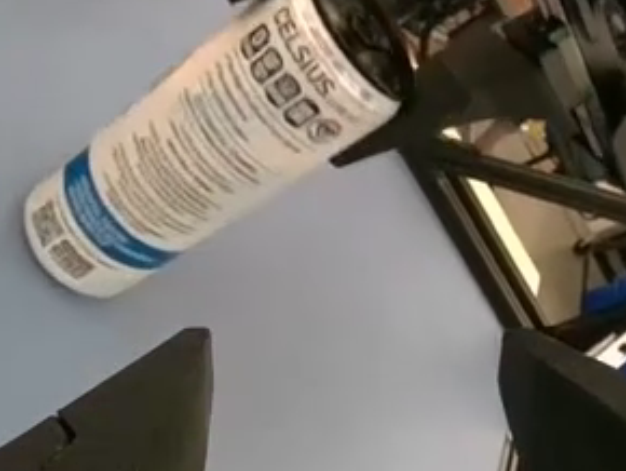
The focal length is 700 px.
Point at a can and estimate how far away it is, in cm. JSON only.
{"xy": [283, 89], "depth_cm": 21.1}
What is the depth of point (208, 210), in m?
0.245
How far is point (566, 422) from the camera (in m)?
0.086
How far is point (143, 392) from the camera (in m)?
0.082
